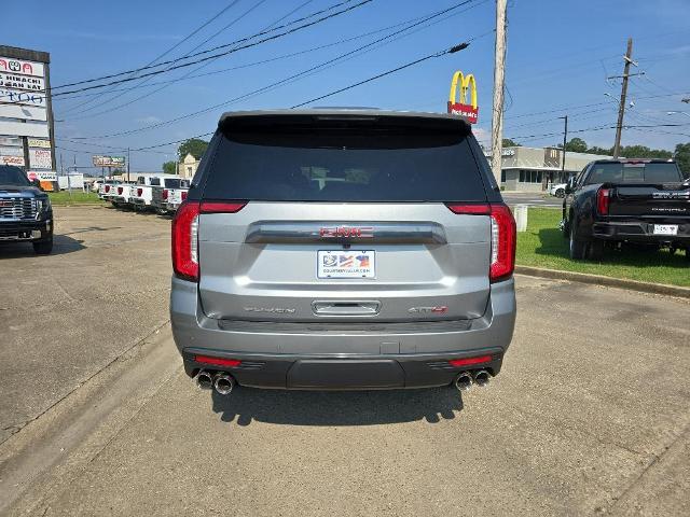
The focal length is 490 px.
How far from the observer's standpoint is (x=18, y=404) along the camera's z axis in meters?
3.50

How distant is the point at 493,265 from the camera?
8.93 ft

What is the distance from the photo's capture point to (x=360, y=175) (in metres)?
2.71

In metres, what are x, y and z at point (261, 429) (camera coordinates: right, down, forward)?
(-0.55, 1.13, 3.23)

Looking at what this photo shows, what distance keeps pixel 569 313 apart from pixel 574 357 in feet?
5.28

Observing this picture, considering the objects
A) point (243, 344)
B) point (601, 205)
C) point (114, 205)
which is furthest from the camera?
point (114, 205)

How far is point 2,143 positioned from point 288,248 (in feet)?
152

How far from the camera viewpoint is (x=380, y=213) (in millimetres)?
2582

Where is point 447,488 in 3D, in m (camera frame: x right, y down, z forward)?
(0.55, 1.23, 2.60)

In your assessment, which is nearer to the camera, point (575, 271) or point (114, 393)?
point (114, 393)

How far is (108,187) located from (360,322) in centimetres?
2918

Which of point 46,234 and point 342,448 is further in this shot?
point 46,234

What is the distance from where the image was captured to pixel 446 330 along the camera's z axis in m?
2.63

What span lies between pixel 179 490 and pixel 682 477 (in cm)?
271

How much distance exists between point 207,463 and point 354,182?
181 centimetres

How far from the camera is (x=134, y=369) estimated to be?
4.27 metres

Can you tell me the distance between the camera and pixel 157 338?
5078 millimetres

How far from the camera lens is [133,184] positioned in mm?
26172

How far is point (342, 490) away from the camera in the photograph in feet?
8.47

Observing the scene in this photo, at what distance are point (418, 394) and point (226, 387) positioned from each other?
5.32 feet

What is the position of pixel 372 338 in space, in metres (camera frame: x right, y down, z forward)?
(0.15, 0.43, 2.59)

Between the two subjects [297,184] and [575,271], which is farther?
[575,271]

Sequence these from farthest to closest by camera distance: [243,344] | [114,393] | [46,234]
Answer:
[46,234] > [114,393] > [243,344]
